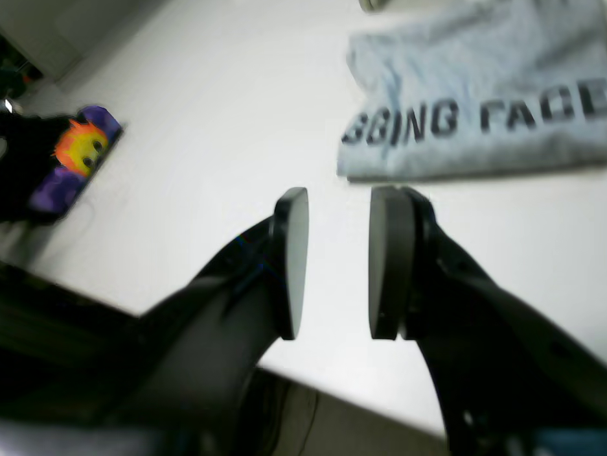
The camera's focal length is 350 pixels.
- the spot at pixel (322,299) camera range: 290 millimeters
- d(the spot at pixel (412,399), the spot at pixel (595,28)): 330 millimeters
- distance camera to the spot at pixel (412,399): 212 millimeters
- the spot at pixel (506,158) depth (from camera): 252 millimeters
- camera proximity the spot at pixel (602,348) vs the spot at pixel (595,28): the spot at pixel (602,348)
- spatial distance the spot at pixel (493,172) to the spot at pixel (548,166): 40 millimeters
- the spot at pixel (493,172) depth estimate: 269 millimeters
- viewer distance to the spot at pixel (548,166): 246 millimeters
